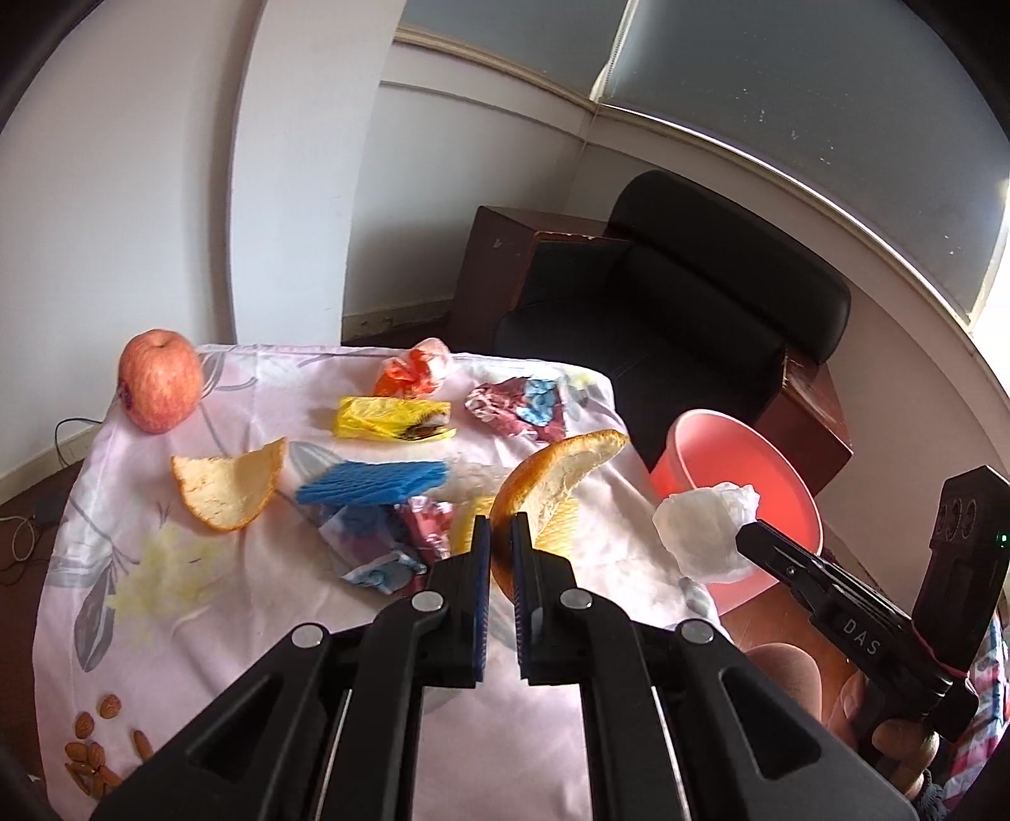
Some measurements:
When the red apple is dragged toward the photo's centre, which side of it trails, right or left?
A. left
B. right
Answer:
A. left
If you rotated the image a half turn, which side of the yellow wrapper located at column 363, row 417 would the red apple be on, left or right?
A. left
B. right
Answer:
B. right
